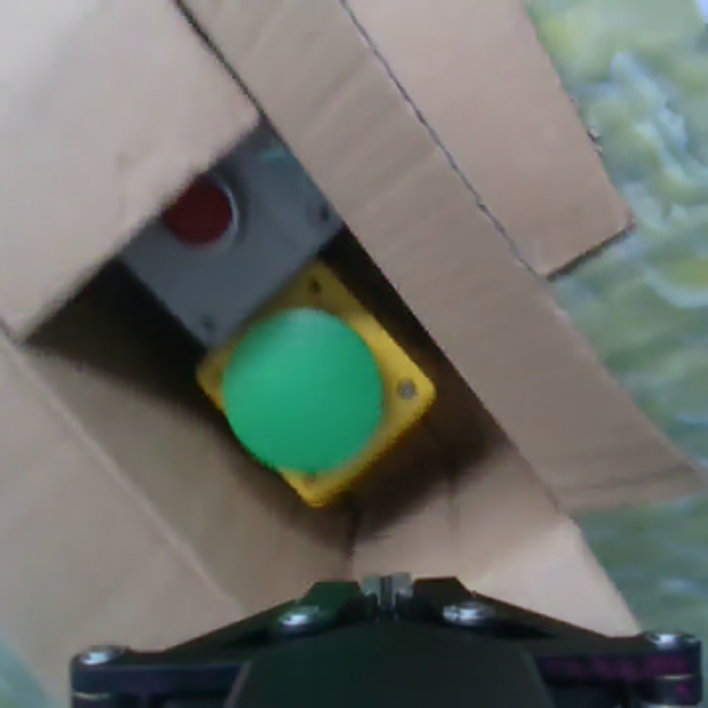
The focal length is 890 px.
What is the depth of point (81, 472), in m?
0.267
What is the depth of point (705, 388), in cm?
39.9
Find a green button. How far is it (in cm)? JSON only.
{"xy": [303, 386], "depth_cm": 31.0}
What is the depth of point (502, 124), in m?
0.374
